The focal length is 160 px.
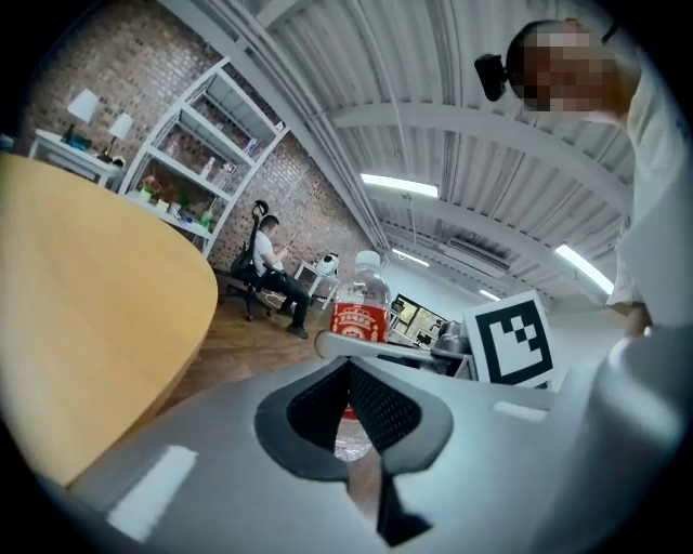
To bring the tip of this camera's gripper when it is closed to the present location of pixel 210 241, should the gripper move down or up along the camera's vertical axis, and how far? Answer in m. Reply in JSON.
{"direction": "up", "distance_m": 0.400}

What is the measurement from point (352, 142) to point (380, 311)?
327.0 centimetres

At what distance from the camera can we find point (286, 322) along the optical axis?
6.713ft

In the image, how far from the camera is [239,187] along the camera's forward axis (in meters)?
1.355

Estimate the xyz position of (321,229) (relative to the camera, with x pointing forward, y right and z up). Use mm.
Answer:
(3434, -508, 999)

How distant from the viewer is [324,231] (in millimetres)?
3532

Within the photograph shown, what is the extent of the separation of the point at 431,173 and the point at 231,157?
2.768 m

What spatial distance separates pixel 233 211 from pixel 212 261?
761mm

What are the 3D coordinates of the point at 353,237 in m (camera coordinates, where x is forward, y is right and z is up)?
(4.541, 0.251, 1.095)

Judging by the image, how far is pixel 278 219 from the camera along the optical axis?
253.2 cm

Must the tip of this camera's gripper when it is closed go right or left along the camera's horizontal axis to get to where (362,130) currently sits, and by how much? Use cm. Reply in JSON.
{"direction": "right", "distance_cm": 26.6}

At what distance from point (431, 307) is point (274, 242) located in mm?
4477

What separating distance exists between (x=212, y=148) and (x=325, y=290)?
157.72 inches

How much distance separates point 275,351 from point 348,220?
3472mm

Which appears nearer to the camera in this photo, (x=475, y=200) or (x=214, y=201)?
(x=214, y=201)

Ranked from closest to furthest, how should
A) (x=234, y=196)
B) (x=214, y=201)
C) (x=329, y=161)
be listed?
(x=234, y=196) < (x=214, y=201) < (x=329, y=161)

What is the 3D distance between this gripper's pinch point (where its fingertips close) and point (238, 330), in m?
1.618

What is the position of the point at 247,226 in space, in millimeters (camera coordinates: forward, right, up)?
(2169, -1440, 736)

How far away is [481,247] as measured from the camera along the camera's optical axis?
9.811ft

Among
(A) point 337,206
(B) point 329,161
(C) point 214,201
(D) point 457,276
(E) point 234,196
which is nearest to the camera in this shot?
(E) point 234,196

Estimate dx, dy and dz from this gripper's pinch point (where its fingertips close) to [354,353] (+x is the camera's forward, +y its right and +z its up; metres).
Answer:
(0.023, 0.001, -0.013)

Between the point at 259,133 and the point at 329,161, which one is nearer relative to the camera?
the point at 259,133

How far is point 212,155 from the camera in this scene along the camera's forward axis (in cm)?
134.6

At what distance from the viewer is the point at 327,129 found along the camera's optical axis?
1.857 metres

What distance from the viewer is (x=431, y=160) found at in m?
1.937

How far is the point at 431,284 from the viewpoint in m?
4.641
